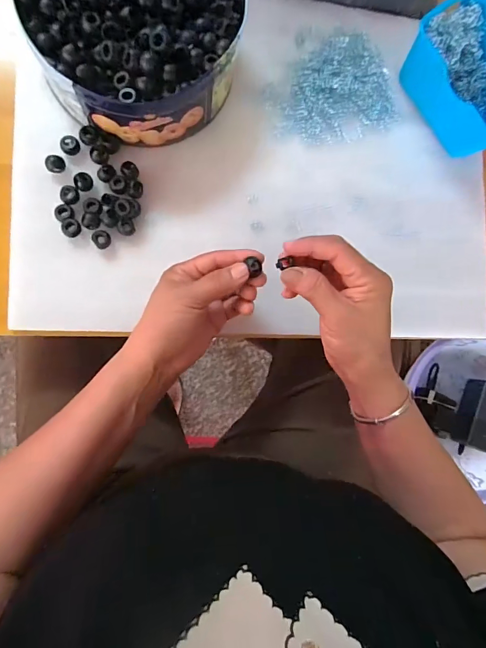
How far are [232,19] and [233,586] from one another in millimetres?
443

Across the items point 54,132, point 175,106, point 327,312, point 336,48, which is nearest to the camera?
point 327,312

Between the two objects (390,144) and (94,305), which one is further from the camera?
(390,144)

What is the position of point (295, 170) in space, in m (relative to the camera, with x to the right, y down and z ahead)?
(0.057, -0.167, 0.413)

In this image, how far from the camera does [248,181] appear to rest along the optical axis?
401 millimetres

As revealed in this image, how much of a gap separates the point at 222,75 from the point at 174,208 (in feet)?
0.417

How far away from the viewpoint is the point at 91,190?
37.0 centimetres

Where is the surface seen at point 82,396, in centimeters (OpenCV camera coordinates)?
(-13.3, 6.0, 31.3)

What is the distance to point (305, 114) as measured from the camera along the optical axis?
0.409 metres

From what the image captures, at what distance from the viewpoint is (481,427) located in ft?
2.410

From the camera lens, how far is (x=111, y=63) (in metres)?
0.316

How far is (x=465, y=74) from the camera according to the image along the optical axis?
1.366ft

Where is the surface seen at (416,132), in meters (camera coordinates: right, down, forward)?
(0.202, -0.222, 0.439)

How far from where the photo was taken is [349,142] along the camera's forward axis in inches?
16.69

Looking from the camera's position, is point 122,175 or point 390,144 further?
point 390,144

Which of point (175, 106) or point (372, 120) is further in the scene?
point (372, 120)

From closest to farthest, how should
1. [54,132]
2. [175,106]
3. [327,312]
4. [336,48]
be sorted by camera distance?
[327,312] → [175,106] → [54,132] → [336,48]

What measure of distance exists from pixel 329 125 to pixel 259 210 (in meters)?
0.124

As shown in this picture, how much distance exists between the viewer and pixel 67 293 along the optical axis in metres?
0.374

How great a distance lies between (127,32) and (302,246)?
23.6 cm

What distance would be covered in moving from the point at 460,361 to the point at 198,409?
1.903ft

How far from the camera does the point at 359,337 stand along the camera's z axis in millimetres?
295

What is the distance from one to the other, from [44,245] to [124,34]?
197 millimetres
